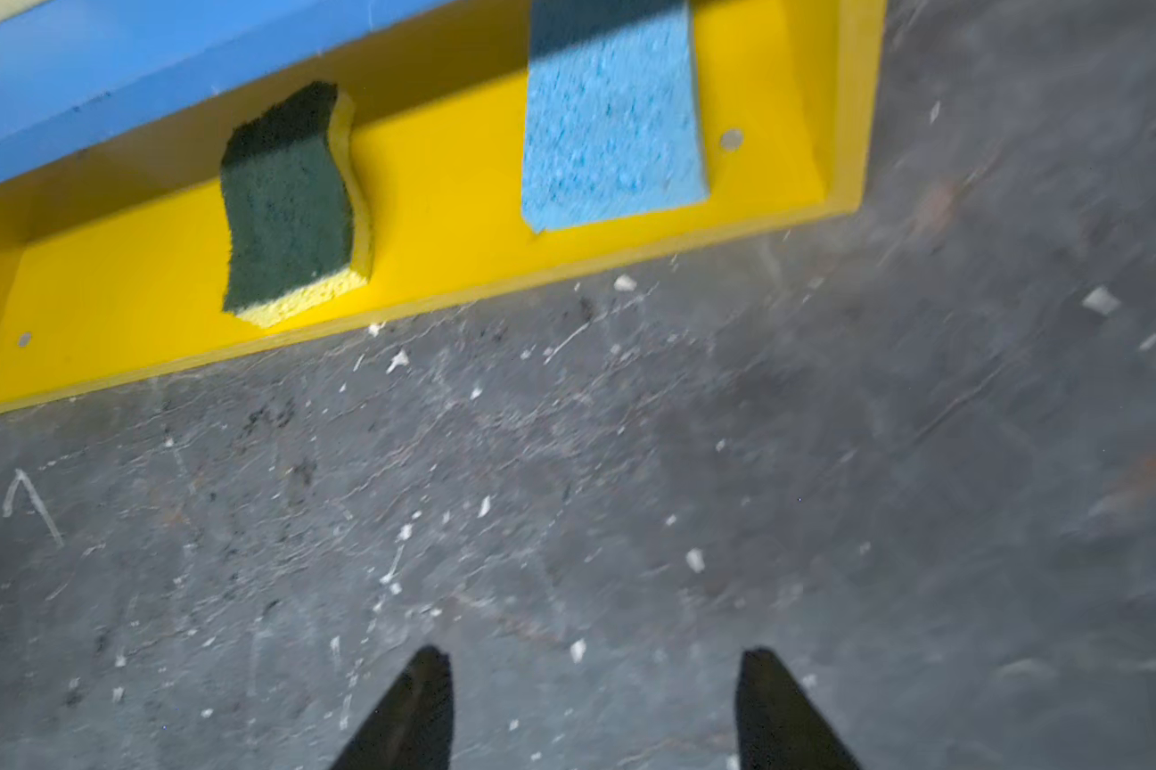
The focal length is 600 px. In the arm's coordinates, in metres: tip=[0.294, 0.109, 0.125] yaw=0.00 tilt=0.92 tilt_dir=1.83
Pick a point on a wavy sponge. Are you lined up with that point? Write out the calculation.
Wavy sponge: pixel (290, 187)
Going straight down, the gripper lands at: (717, 645)
Error right in the picture ≈ -0.184 m
Error up in the picture ≈ 0.180 m
Picture right, in the arm's axes = (cos(yaw), sin(yaw)) = (cos(0.00), sin(0.00)) = (1.000, 0.000)
Picture up, in the arm's axes = (-sin(yaw), cos(yaw)) = (0.000, 1.000)
Move = error right × picture right + error up × picture up = -0.184 × (1.000, 0.000) + 0.180 × (0.000, 1.000) = (-0.184, 0.180) m
Target = tip + move = (0.294, 0.109) + (-0.184, 0.180) = (0.110, 0.289) m
Length of the move = √((-0.184)² + 0.180²) = 0.257 m
Lined up (within 0.02 m)? 0.257 ≥ 0.02, so no
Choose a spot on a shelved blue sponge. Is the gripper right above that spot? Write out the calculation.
Shelved blue sponge: pixel (610, 102)
Going straight down, the gripper lands at: (717, 645)
Error right in the picture ≈ -0.027 m
Error up in the picture ≈ 0.193 m
Picture right, in the arm's axes = (cos(yaw), sin(yaw)) = (cos(0.00), sin(0.00)) = (1.000, 0.000)
Picture up, in the arm's axes = (-sin(yaw), cos(yaw)) = (0.000, 1.000)
Move = error right × picture right + error up × picture up = -0.027 × (1.000, 0.000) + 0.193 × (0.000, 1.000) = (-0.027, 0.193) m
Target = tip + move = (0.294, 0.109) + (-0.027, 0.193) = (0.267, 0.302) m
Length of the move = √((-0.027)² + 0.193²) = 0.195 m
Lined up (within 0.02 m)? 0.195 ≥ 0.02, so no
